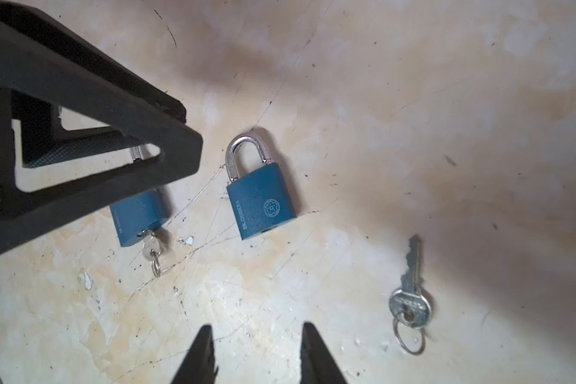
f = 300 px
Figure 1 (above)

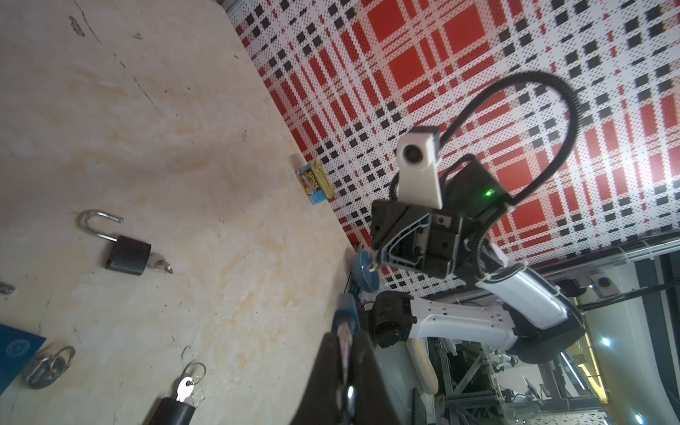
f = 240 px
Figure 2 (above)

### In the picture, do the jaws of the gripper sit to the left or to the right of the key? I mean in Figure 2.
right

